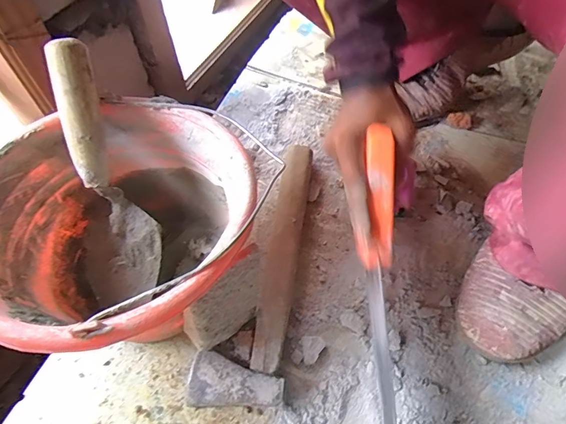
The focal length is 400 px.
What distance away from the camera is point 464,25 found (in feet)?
1.650

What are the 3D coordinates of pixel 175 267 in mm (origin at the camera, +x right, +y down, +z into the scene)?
(-120, 62, 445)

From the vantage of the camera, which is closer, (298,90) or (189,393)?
(189,393)

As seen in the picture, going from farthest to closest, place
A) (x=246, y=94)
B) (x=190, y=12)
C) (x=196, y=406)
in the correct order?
(x=190, y=12)
(x=246, y=94)
(x=196, y=406)

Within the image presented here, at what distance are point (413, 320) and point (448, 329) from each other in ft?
0.118

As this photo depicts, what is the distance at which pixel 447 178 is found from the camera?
1.732ft

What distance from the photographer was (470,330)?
0.391 m

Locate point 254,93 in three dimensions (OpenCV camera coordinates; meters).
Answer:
(-0.043, -0.183, 0.617)

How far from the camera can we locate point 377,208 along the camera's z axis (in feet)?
1.174

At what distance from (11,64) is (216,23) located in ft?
1.613

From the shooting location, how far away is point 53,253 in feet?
1.376

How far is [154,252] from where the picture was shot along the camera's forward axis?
1.356ft

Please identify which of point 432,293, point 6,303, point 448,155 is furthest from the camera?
point 448,155

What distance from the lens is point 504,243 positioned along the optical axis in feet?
1.322

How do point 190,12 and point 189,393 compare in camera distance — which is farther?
point 190,12

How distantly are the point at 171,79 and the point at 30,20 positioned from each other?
22.5 cm

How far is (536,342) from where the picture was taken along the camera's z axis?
0.380 meters

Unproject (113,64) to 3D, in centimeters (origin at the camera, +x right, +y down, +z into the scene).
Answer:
(-23.1, -20.1, 54.5)

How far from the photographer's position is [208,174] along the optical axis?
0.412 metres

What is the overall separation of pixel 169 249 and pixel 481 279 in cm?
34.3

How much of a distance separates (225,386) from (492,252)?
304mm

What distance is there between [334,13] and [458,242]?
11.61 inches

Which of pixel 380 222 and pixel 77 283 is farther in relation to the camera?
pixel 77 283
